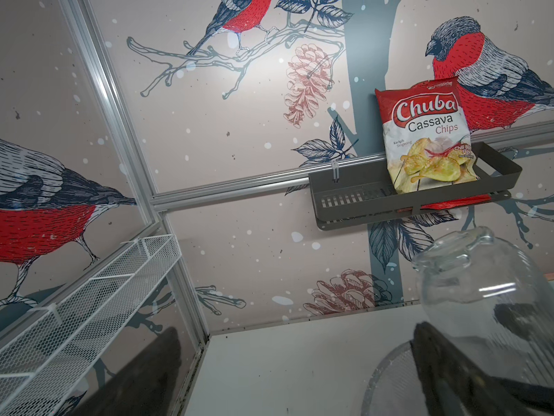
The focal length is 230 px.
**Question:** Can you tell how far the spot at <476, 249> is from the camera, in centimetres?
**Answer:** 15.1cm

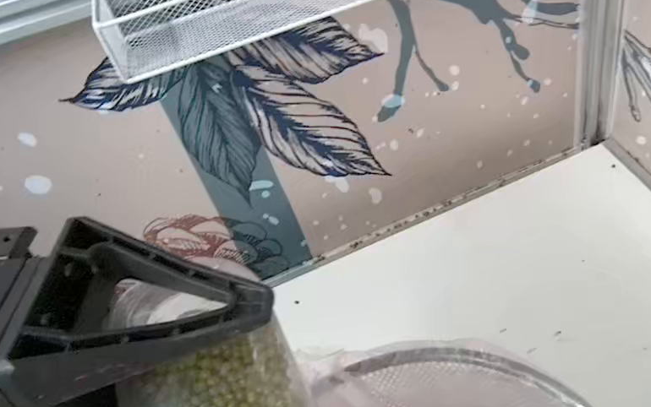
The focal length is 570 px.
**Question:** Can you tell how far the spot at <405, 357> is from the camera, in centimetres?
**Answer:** 31.4cm

